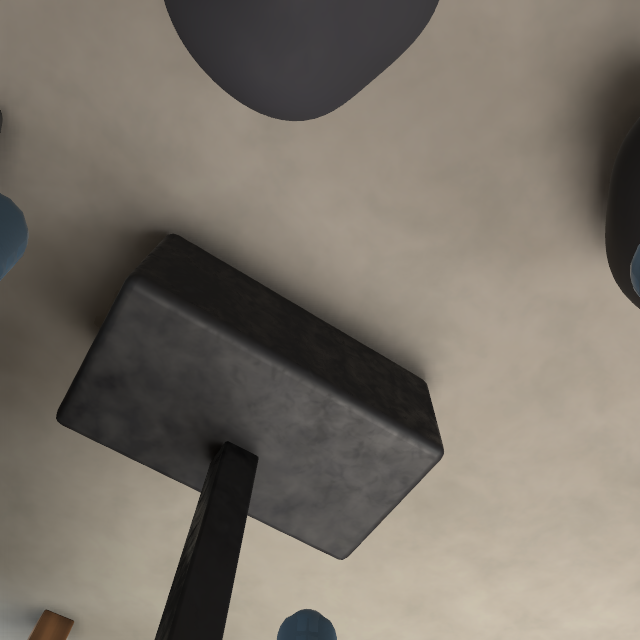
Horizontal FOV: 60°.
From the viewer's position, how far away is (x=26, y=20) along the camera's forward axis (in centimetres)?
81.2

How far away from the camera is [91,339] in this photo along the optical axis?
1042 mm

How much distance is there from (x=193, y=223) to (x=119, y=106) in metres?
0.209

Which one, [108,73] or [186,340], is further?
[108,73]

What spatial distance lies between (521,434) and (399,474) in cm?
35.7

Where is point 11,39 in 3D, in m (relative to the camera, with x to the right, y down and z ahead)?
(-0.459, -0.417, 0.823)

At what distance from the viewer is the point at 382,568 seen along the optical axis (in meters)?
1.282

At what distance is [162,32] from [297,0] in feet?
1.202

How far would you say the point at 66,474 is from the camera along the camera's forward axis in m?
1.190

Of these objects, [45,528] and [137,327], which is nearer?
[137,327]

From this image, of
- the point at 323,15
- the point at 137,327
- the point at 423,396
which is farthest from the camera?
the point at 423,396

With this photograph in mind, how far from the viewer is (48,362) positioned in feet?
3.503

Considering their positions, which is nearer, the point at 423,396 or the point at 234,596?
the point at 423,396

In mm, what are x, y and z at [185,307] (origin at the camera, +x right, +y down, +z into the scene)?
(-187, -17, 770)

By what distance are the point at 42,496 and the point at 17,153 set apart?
29.26 inches

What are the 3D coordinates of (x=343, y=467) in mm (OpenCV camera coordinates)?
(37, 233, 876)

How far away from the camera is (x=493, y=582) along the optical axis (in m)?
1.291

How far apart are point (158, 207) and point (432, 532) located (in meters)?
0.892

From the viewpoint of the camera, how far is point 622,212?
696 mm

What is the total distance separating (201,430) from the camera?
0.853 m

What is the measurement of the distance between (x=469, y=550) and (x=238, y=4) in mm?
1163

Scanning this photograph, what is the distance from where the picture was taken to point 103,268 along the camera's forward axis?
0.979 m

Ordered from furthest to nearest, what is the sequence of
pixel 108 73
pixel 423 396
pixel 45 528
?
pixel 45 528 → pixel 423 396 → pixel 108 73
